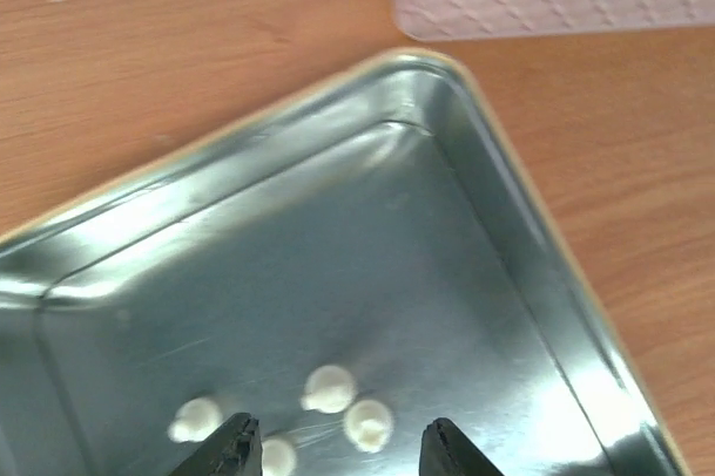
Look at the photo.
**Question:** Determine if the end effector, advanced 200 mm along its pointing direction, would still be short of the metal tin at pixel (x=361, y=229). Reply YES or NO.
**Answer:** NO.

**Question:** What's the left-right and up-down distance between where the gripper is pointing and the metal tin?
**Answer:** 6 mm right and 4 mm up.

